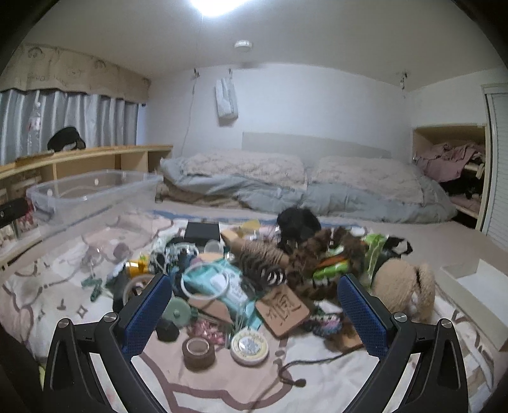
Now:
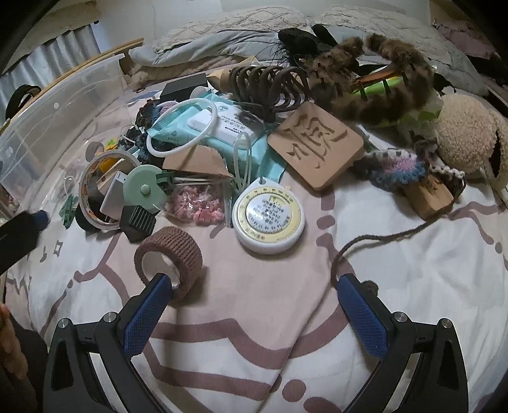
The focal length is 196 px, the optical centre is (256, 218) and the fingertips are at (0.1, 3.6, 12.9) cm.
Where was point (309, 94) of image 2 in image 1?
[285, 277]
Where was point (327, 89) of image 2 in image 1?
[296, 277]
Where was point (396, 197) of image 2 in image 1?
[326, 341]
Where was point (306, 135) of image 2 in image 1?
[278, 305]
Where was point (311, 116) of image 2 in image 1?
[283, 293]
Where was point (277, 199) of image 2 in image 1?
[255, 339]
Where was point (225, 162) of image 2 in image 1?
[229, 313]
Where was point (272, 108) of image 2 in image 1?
[261, 285]
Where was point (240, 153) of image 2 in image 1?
[239, 311]
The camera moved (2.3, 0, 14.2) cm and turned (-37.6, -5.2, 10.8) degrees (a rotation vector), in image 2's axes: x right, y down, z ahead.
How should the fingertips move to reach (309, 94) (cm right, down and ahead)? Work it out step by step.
Same point in image 1: (285, 277)
Lens distortion: too large to triangulate
Depth by eye: about 16.0 cm
Right of the camera: about 5.2 cm
Down from the camera: about -12.2 cm
Offset = (right, down, depth) - fingertips = (5.2, -12.2, 16.0) - (0.1, 3.6, 12.9) = (5.1, -15.8, 3.1) cm
If I closed now, would that point be between the fingertips? no
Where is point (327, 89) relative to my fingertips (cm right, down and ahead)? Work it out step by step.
Same point in image 1: (296, 277)
Lens distortion: too large to triangulate
Depth by eye: about 14.6 cm
Right of the camera: about 6.7 cm
Down from the camera: about -12.1 cm
Offset = (right, down, depth) - fingertips = (6.7, -12.1, 14.6) - (0.1, 3.6, 12.9) = (6.6, -15.7, 1.7) cm
If I closed now, would that point be between the fingertips? no
